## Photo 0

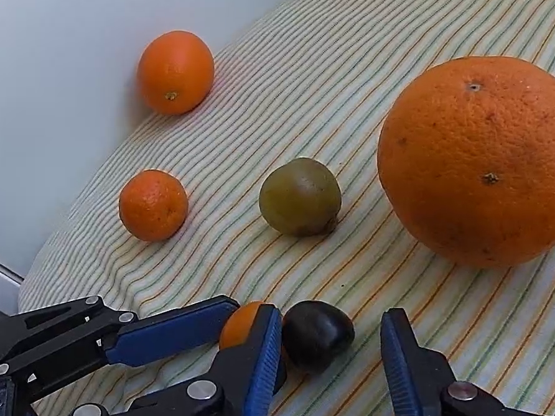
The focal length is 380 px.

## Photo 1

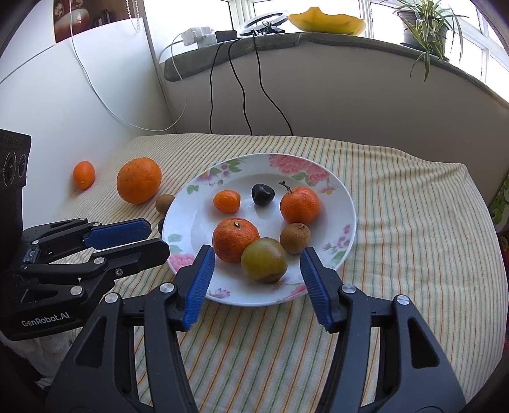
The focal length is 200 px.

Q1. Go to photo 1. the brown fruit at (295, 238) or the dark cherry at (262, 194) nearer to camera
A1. the brown fruit

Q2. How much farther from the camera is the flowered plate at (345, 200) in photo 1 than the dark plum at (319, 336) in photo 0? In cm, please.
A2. 4.7 centimetres

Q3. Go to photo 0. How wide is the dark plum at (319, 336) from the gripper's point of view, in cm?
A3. 2.4 centimetres

